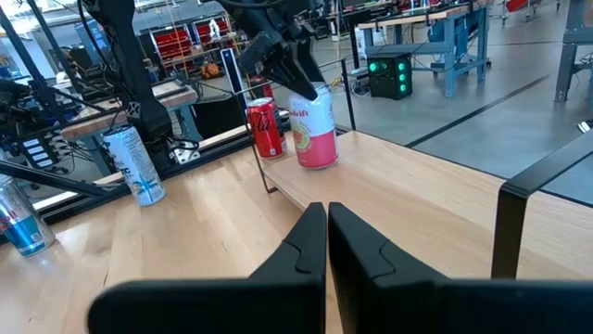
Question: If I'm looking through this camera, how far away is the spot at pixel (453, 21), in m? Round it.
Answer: 3.16 metres

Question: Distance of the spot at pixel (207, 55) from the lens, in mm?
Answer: 4462 millimetres

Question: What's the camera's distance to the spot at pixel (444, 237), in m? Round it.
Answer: 0.29 metres

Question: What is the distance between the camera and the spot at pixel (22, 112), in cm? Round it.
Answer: 177 centimetres

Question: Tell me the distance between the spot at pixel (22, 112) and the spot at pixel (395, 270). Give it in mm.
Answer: 2397 millimetres

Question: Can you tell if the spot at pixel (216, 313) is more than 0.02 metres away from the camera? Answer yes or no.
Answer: Yes

